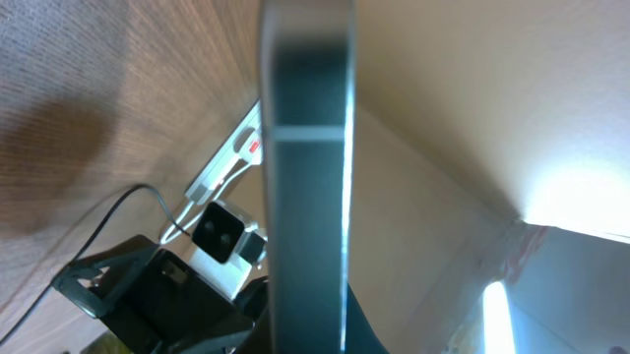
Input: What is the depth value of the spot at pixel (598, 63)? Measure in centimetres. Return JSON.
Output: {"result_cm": 33.8}
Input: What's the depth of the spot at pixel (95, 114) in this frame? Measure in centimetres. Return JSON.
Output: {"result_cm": 18.9}
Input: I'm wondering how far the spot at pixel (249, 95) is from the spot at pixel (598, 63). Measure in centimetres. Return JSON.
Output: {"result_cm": 40.2}
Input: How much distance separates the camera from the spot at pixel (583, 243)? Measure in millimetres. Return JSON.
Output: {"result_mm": 2470}
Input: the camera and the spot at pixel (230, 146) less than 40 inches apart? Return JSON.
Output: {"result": true}
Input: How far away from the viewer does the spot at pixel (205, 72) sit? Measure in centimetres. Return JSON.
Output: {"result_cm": 27.4}
